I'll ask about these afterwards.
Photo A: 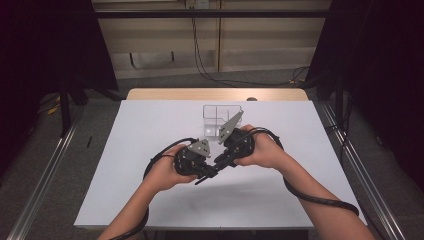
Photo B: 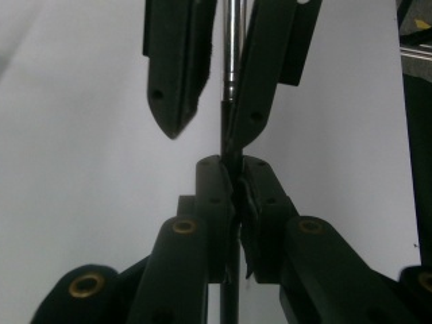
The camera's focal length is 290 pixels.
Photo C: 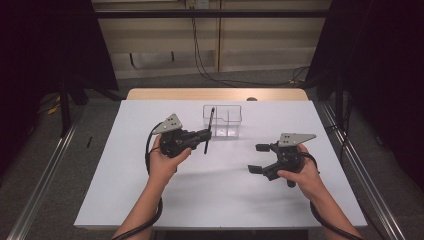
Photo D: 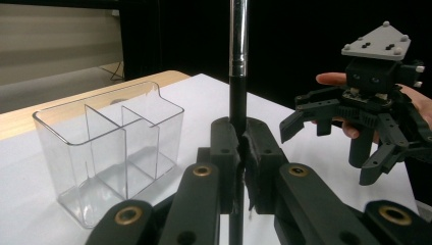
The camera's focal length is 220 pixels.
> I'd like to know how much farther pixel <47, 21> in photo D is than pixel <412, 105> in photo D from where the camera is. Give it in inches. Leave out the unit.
38.9
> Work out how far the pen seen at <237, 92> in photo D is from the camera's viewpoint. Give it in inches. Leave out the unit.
3.7
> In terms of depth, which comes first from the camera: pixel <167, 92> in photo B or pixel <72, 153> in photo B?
pixel <167, 92> in photo B
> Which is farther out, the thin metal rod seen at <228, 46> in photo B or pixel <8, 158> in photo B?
pixel <8, 158> in photo B
